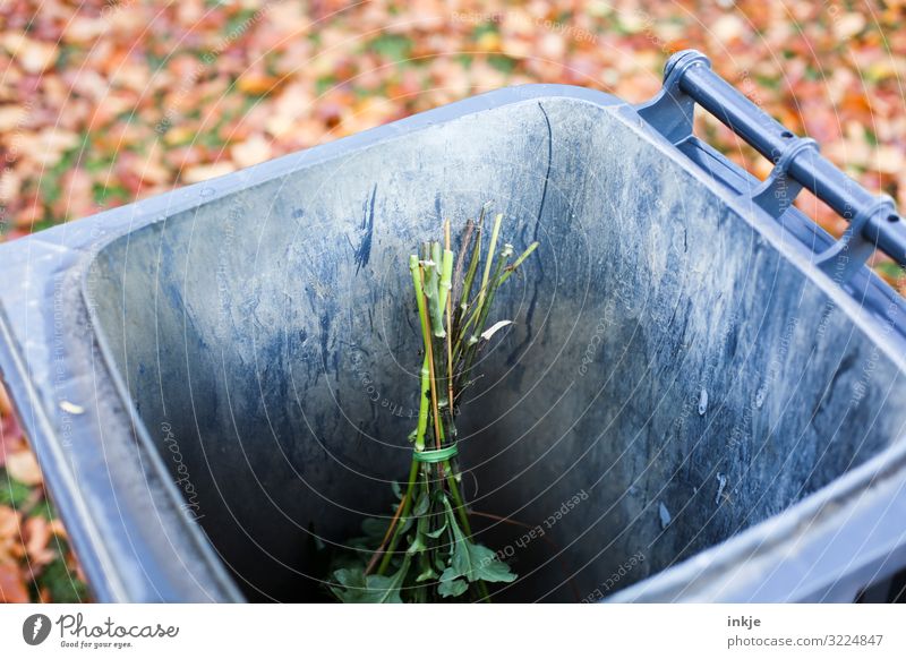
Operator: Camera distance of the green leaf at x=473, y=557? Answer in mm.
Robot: 997
